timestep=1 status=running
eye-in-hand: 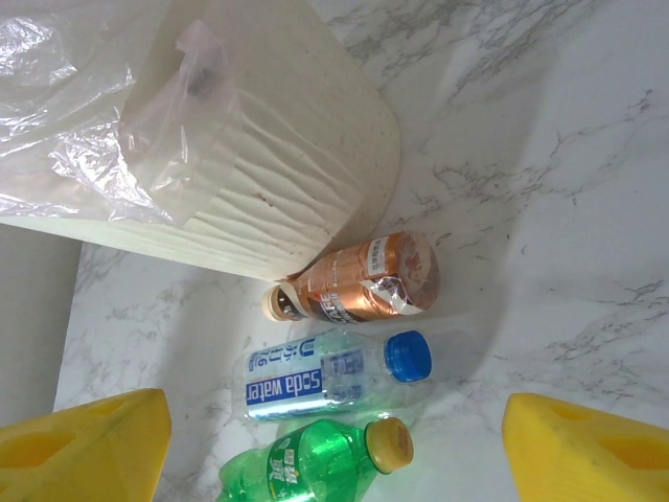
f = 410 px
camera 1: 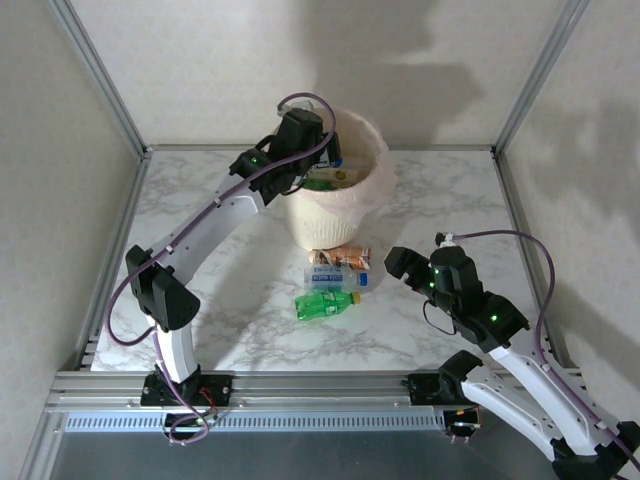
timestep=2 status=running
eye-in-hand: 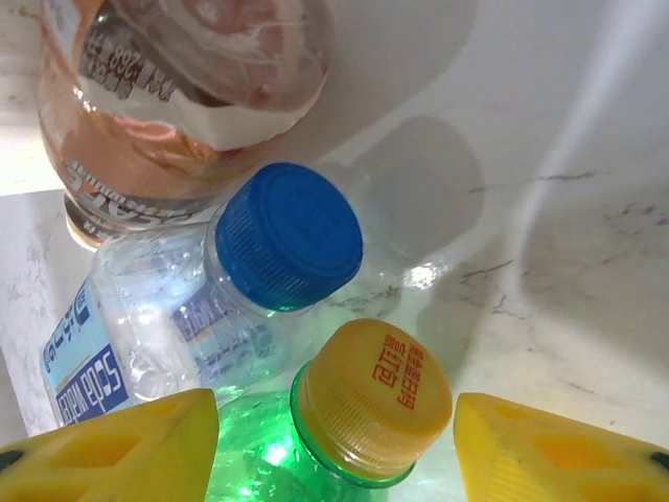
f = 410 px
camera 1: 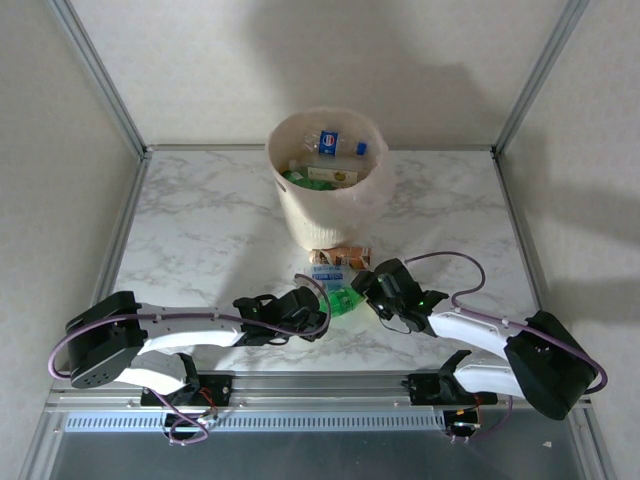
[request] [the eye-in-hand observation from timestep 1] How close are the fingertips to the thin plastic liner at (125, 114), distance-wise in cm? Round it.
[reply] ~14 centimeters
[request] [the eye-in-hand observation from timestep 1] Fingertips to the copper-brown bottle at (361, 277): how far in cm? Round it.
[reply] ~19 centimeters
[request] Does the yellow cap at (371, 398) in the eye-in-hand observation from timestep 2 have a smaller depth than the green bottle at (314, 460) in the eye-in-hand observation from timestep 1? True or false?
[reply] True
